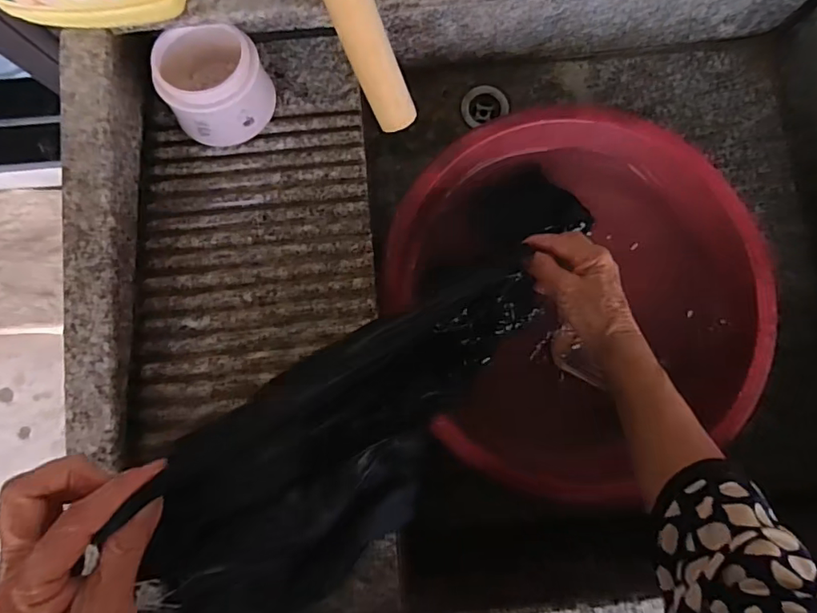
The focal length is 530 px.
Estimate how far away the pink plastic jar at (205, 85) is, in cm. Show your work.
Opposite edges: (153, 85), (274, 85)
True span ≈ 11.4 cm
Apparent span = 274 - 153 = 121 px
Distance from the camera = focal length · true span / apparent span = 530 · 11.4 / 121 = 49.9 cm
